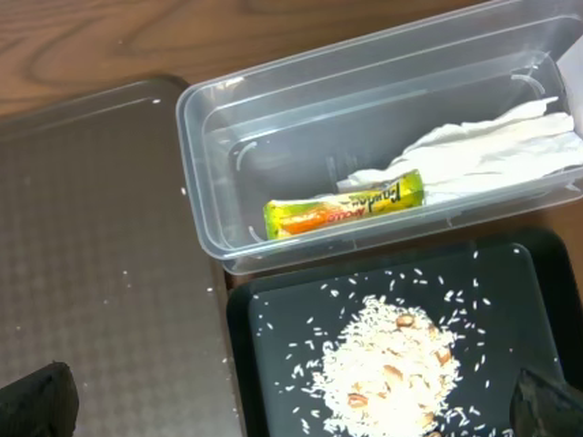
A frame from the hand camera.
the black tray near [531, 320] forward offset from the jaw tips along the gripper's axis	23.2 cm
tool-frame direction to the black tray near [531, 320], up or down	down
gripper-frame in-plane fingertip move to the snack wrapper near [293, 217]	0.3 cm to the right; 6.3 cm down
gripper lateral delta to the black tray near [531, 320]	19.9 cm to the right
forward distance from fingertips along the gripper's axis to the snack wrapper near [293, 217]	27.5 cm
